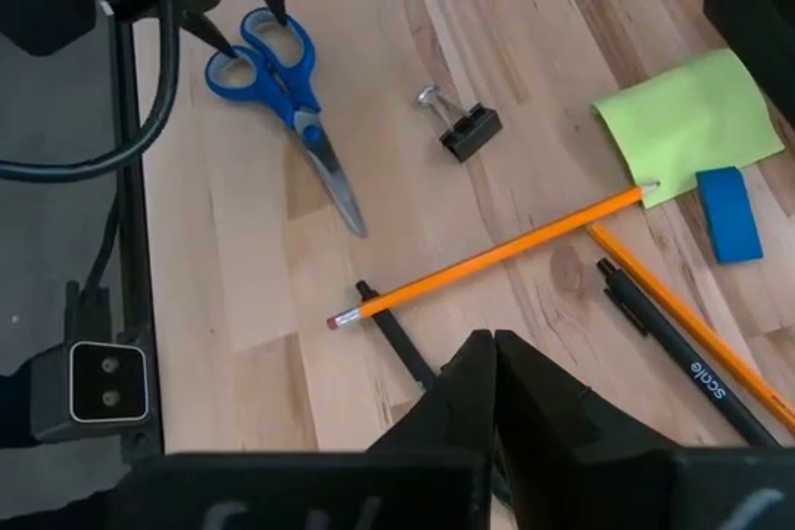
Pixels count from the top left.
### Tool tip moves 20 cm along its heading. Still short of the orange pencil located at 488,258 afterwards? (Y/N)
N

### How far forward along the gripper's pointing direction does the black pen located at 666,346 sit relative to the gripper's fingertips? (Unit: cm)
It's 10.3 cm.

### For a straight-on approach to the black clip located at 467,125, what lateral and vertical repositioning does the gripper need first? (Unit: cm)
Slide 0.3 cm left and 3.5 cm up.

### What distance along the pointing axis separates the jaws from the black clip located at 467,125? (Unit: cm)
Around 19.6 cm to go.

### Please report the distance between the lens and the blue block located at 729,214. (Unit: cm)
Close to 23.4 cm.

### Which side would I find the black pen located at 666,346 on relative to my fingers, left or right?
My answer: right.

